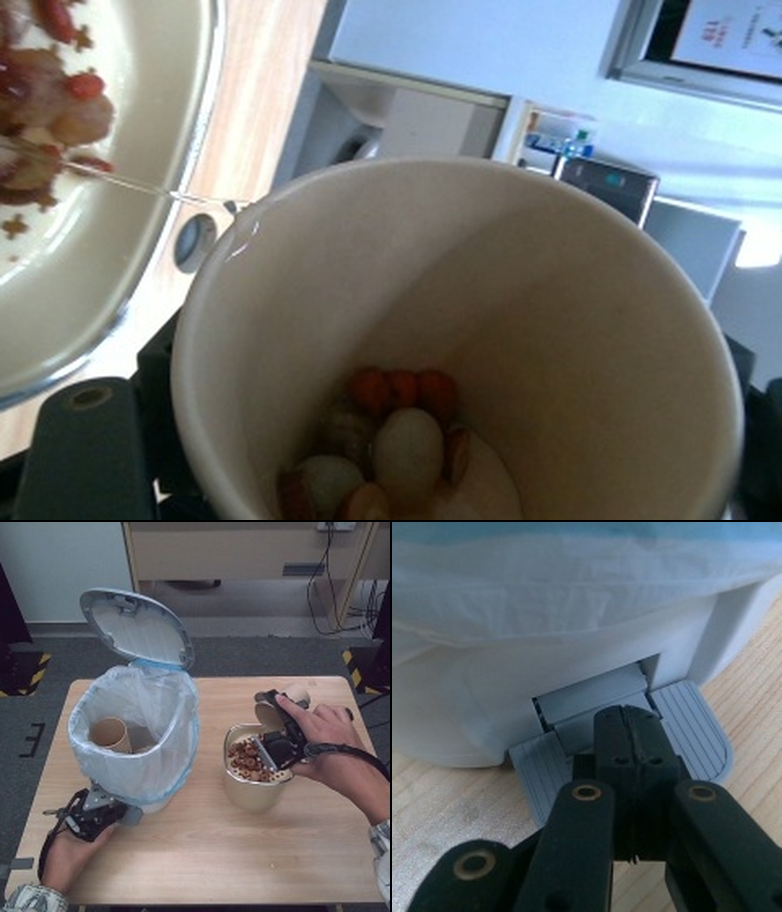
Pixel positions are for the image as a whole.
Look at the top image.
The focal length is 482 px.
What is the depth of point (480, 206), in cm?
9.7
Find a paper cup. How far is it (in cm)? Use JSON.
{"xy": [464, 331], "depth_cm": 12.2}
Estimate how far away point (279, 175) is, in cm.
158.9
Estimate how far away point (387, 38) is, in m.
1.476
